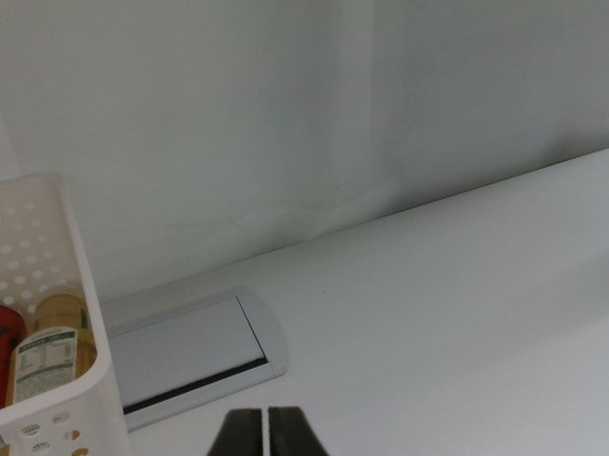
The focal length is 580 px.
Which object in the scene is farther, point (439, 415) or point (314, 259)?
point (314, 259)

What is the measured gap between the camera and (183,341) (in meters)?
0.51

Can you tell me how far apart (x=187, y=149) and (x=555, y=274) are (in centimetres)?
34.4

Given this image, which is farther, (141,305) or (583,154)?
(583,154)

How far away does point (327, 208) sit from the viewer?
1.989 ft

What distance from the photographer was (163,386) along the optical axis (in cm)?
46.9

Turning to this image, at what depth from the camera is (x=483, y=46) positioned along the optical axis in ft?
1.90

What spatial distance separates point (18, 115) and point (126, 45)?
9.9 centimetres

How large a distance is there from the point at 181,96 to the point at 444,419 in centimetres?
32.7

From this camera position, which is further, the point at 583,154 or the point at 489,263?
the point at 583,154

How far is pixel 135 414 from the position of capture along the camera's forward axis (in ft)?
1.45

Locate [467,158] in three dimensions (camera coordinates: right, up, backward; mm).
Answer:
(181, 78, -656)

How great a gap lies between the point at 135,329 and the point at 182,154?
166 millimetres

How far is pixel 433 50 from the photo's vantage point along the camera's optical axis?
55.5cm

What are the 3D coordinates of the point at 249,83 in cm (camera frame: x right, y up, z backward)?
(-4.8, 12.4, -50.0)

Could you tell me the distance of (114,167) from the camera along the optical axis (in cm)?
49.6

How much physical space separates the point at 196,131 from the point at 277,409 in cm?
44.2

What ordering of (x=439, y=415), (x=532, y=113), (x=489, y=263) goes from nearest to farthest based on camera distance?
1. (x=439, y=415)
2. (x=489, y=263)
3. (x=532, y=113)

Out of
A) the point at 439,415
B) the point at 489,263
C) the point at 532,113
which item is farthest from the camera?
the point at 532,113

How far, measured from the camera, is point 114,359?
496mm

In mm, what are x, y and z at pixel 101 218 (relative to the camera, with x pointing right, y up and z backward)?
(-181, 9, -514)

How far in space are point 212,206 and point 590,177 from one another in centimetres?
39.5

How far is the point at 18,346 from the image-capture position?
409 mm
